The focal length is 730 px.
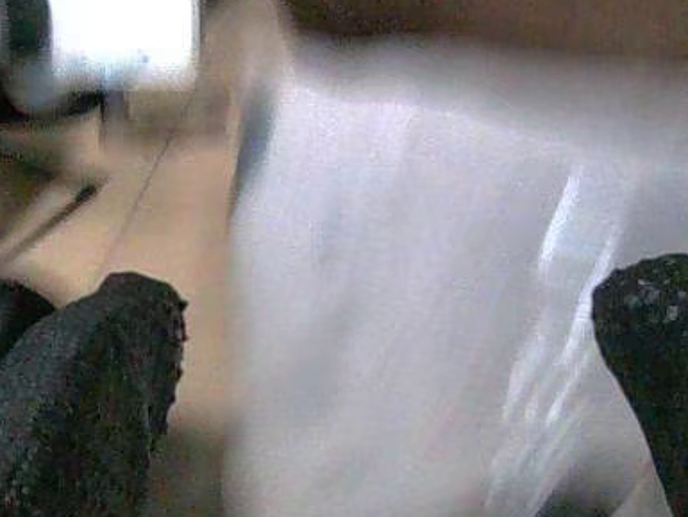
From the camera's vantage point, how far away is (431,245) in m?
0.287

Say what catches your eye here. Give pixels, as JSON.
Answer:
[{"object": "pillow", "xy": [481, 337]}]

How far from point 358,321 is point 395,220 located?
53 mm

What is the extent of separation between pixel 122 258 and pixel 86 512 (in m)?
0.779

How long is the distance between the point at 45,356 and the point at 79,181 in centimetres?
90.8

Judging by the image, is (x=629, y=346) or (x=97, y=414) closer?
(x=97, y=414)

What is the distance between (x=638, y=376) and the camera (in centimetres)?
9.6

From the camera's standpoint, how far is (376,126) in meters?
0.290

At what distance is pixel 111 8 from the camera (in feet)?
0.973

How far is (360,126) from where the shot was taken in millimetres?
294

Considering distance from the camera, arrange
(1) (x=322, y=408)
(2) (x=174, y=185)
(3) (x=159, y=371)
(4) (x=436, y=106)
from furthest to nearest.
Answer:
(2) (x=174, y=185) → (1) (x=322, y=408) → (4) (x=436, y=106) → (3) (x=159, y=371)

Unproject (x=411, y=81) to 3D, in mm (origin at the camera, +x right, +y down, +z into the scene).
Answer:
(25, -67, 278)

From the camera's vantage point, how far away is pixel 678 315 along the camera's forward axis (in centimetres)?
8.4

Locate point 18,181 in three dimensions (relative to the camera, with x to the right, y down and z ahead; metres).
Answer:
(-0.431, -0.101, 0.953)

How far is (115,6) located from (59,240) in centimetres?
61.6

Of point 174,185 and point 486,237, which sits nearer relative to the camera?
point 486,237

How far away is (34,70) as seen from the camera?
0.972 ft

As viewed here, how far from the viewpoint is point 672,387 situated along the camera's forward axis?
0.086 metres
